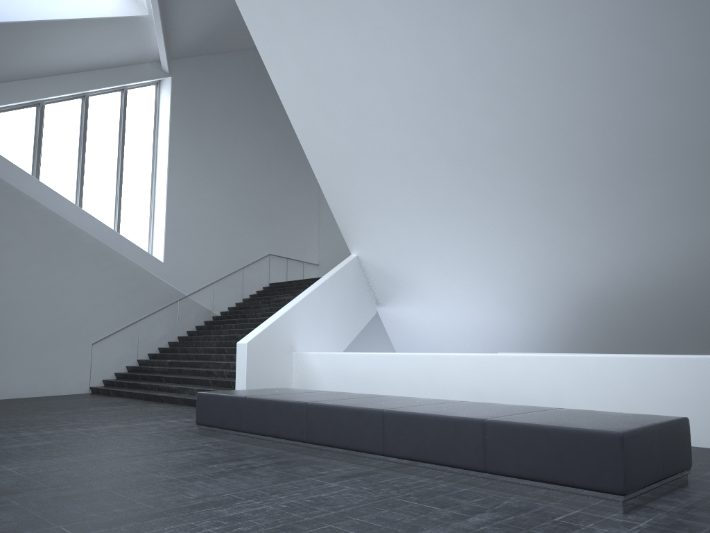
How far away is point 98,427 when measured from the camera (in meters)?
9.10

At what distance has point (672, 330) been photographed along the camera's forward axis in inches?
442

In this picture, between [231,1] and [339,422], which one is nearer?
[339,422]

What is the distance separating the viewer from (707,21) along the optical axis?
22.8 ft

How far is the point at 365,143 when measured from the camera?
41.8 ft

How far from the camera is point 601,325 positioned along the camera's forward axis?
40.8ft

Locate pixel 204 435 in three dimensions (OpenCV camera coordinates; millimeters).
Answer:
(-2005, 2255, 8213)

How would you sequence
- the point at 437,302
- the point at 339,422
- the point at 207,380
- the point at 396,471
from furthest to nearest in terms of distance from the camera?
the point at 437,302, the point at 207,380, the point at 339,422, the point at 396,471

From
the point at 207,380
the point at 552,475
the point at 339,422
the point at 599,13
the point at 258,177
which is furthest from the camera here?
the point at 258,177

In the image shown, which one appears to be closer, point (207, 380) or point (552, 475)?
point (552, 475)

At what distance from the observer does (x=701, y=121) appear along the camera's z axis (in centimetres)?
790

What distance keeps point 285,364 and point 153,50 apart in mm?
10814

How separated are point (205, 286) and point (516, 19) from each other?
1409 centimetres

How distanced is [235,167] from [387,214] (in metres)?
9.16

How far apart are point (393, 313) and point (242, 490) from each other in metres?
13.4

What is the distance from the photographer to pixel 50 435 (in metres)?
8.22

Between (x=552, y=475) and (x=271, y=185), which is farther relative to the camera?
(x=271, y=185)

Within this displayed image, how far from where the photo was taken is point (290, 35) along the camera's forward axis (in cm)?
1163

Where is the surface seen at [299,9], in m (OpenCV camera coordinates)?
(-1.00, -4.58, 10.96)

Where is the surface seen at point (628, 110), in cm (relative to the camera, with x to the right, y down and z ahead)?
(375, -213, 843)

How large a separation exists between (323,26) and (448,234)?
5043 millimetres

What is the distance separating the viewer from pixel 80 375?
15.8 m

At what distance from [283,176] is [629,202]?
1636 centimetres
